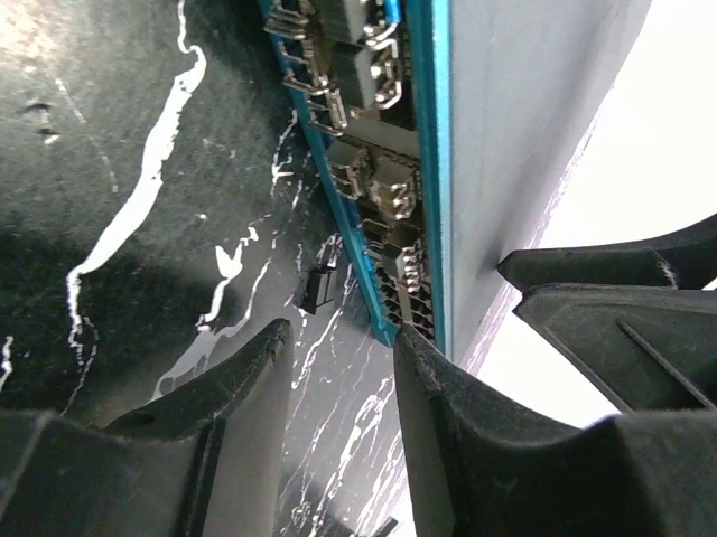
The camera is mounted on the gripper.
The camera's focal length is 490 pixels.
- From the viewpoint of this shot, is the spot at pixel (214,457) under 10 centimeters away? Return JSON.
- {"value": true}
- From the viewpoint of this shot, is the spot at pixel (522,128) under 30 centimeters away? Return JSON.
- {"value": true}
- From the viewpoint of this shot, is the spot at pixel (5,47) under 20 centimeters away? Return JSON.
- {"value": true}
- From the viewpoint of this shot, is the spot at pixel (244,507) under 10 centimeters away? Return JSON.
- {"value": true}
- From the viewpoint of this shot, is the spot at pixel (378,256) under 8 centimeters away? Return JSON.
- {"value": false}
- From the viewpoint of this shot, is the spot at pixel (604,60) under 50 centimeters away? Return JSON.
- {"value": true}
